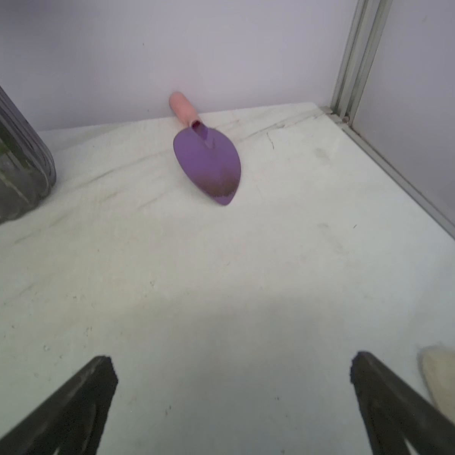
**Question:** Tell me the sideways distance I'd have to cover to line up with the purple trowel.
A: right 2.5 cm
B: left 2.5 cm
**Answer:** B

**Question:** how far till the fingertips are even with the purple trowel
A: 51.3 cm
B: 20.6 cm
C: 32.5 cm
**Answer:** B

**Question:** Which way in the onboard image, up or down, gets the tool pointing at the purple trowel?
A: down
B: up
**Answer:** B

